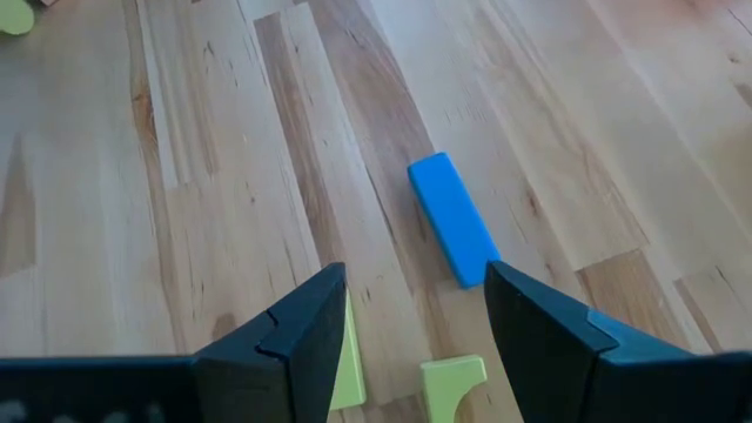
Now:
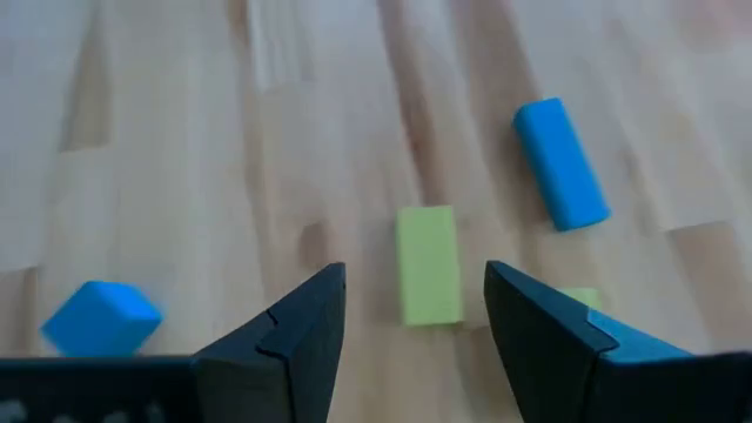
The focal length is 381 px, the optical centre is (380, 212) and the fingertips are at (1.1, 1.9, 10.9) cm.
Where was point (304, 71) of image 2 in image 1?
[208, 164]
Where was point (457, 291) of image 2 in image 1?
[359, 375]
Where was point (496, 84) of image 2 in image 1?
[392, 146]
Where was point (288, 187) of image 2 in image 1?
[199, 281]
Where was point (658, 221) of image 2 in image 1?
[567, 261]
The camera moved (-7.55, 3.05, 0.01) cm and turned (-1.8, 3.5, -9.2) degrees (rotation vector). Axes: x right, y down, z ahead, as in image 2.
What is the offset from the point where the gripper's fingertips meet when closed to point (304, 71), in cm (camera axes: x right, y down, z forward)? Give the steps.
Match in image 1: (208, 164)
Lens distortion: small
Corrected for the turn = (208, 164) rotated by (1.8, -3.5, 9.2) degrees = (190, 120)
Disparity in x = 190 - 304 = -114 px
Pixels from centre = 190 - 380 = -190 px
Depth = (focal length · move right - pixels from centre · move ahead) / disparity = (381 · (-7.55) - (-190) · 0.01) / (-114) = (-2876.55 - (-1.9)) / (-114) = -2874.65 / (-114) = 25.2 cm
Right of the camera = (x - centre x) · depth / focal length = (304 - 380) · 25.2 / 381 = -5.0 cm
Down from the camera = (y - centre y) · depth / focal length = (71 - 212) · 25.2 / 381 = -9.3 cm
Offset = (right, down, depth) - fingertips = (-5.0, -9.3, 25.2) - (1.1, 1.9, 10.9) = (-6.1, -11.2, 14.3) cm
Between the fingers? no
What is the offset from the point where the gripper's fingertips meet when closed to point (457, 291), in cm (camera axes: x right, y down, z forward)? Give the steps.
Match in image 1: (359, 375)
Lens distortion: small
Corrected for the turn = (359, 375) rotated by (1.8, -3.5, 9.2) degrees = (311, 355)
Disparity in x = 311 - 457 = -146 px
Pixels from centre = 311 - 380 = -69 px
Depth = (focal length · move right - pixels from centre · move ahead) / disparity = (381 · (-7.55) - (-69) · 0.01) / (-146) = (-2876.55 - (-0.69)) / (-146) = -2875.86 / (-146) = 19.7 cm
Right of the camera = (x - centre x) · depth / focal length = (457 - 380) · 19.7 / 381 = 4.0 cm
Down from the camera = (y - centre y) · depth / focal length = (291 - 212) · 19.7 / 381 = 4.1 cm
Offset = (right, down, depth) - fingertips = (4.0, 4.1, 19.7) - (1.1, 1.9, 10.9) = (2.9, 2.2, 8.8) cm
Between the fingers? no
